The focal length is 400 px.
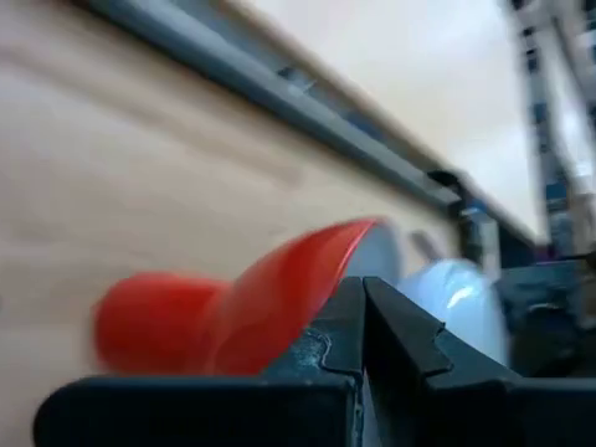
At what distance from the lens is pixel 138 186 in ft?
0.866

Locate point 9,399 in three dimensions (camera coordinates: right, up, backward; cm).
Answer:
(-13.7, -8.4, -20.2)

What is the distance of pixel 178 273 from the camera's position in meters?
0.275

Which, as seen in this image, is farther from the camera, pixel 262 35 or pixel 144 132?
pixel 262 35

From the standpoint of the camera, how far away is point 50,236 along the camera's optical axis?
0.736 ft

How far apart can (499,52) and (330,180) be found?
2.838 feet

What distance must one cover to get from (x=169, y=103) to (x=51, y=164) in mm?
91

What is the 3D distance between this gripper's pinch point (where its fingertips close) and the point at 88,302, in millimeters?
185

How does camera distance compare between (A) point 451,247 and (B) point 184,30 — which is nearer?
(B) point 184,30

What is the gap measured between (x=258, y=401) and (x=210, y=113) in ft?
0.993

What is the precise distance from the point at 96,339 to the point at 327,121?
0.288 m

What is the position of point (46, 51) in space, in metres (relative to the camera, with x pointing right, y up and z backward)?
(-0.141, 0.097, -0.237)

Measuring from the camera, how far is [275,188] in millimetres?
352

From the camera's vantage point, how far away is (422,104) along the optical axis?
1.928 feet

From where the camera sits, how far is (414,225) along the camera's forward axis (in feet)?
1.743

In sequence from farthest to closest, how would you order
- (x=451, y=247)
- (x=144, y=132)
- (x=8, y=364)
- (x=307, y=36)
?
(x=451, y=247) > (x=307, y=36) > (x=144, y=132) > (x=8, y=364)

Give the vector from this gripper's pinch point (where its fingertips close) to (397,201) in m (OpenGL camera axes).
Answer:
(0.110, 0.048, -0.401)

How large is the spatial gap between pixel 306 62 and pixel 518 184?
2.508ft

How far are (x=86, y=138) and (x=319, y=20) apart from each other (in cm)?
27.9

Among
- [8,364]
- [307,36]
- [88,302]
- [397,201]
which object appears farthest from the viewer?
[397,201]

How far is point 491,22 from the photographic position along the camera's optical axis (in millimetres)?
980

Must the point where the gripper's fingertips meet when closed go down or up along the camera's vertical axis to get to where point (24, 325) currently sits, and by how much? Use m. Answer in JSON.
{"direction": "down", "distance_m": 0.031}

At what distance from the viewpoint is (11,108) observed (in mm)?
220

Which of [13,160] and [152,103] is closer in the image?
[13,160]

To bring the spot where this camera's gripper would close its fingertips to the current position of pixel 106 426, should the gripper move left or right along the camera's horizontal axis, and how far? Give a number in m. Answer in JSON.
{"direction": "left", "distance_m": 0.036}

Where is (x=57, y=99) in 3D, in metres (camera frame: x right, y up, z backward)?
(-0.135, 0.070, -0.237)

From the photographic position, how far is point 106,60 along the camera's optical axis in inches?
10.28
